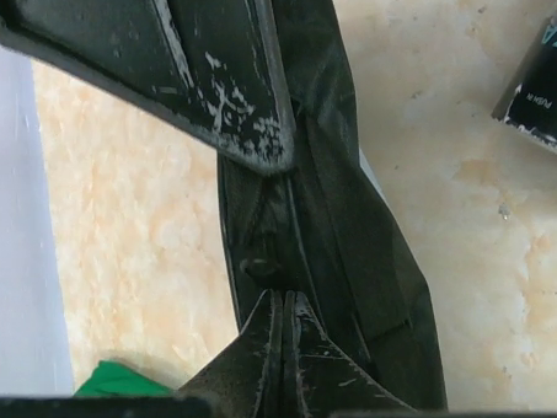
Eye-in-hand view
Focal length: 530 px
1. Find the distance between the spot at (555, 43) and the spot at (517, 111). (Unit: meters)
0.030 m
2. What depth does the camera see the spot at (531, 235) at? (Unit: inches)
11.1 in
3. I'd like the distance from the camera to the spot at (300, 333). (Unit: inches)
4.3 in
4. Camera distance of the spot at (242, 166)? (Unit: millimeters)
151 mm
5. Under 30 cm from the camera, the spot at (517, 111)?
yes
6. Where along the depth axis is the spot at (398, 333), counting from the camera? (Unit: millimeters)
161 mm
